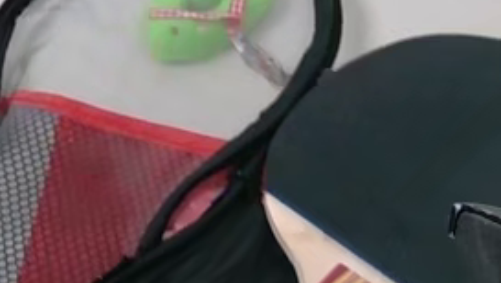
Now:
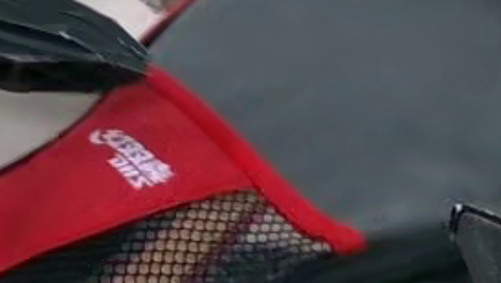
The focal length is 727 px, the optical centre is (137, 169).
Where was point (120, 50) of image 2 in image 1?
moved
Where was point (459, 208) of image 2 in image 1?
on the gripper
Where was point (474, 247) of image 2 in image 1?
on the gripper
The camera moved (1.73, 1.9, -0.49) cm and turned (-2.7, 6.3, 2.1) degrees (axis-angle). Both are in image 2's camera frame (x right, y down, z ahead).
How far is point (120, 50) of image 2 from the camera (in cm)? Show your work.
Same point in image 1: it moved, so can't triangulate
Estimated depth ~ 23.6 cm
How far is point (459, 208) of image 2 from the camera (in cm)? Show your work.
Same point in image 1: it moves with the camera, so can't triangulate
Estimated depth ~ 10.5 cm
